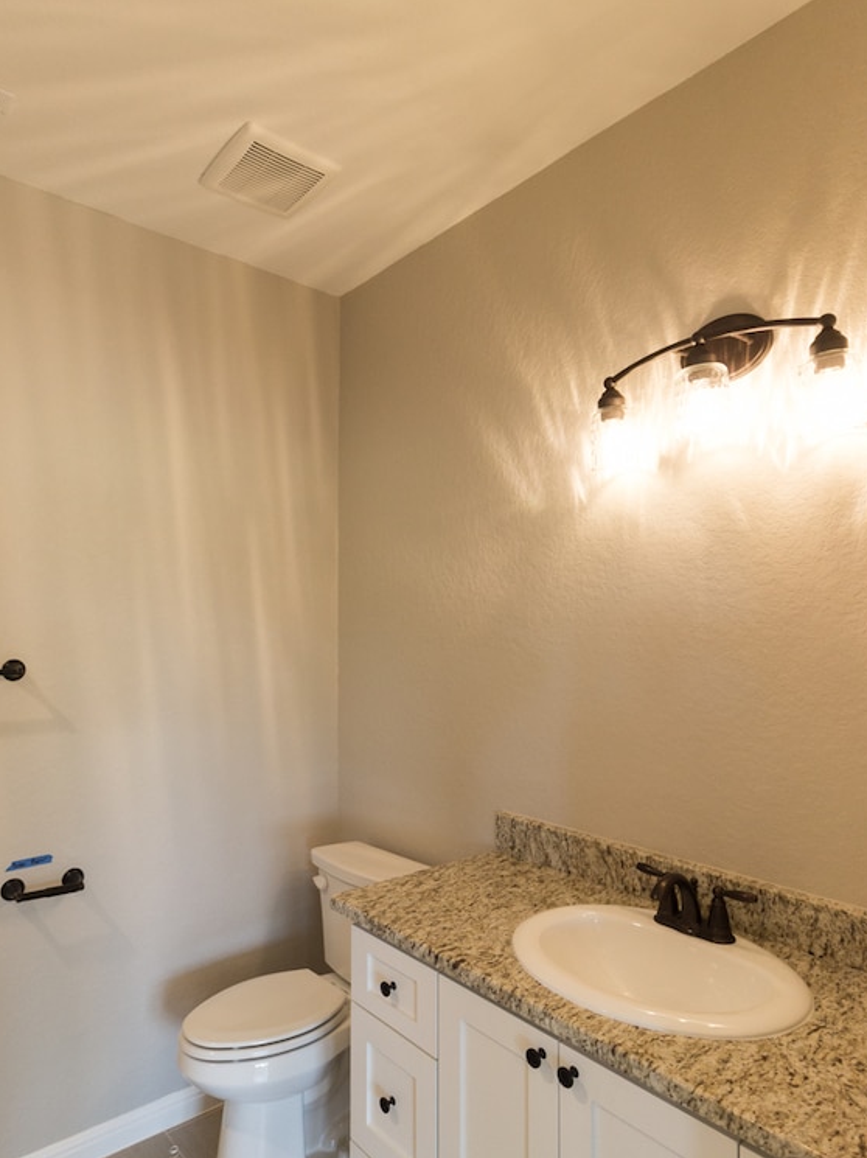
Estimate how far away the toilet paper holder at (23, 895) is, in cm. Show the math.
Edge pixels: (0, 893), (85, 879)
True span ≈ 22.4 cm
Span in pixels = √((85 − 0)² + (893 − 879)²) = 86 px
Focal length ≈ 700 px
Distance = focal length × true span / span in pixels = 700 × 22.4 / 86 = 182.3 cm
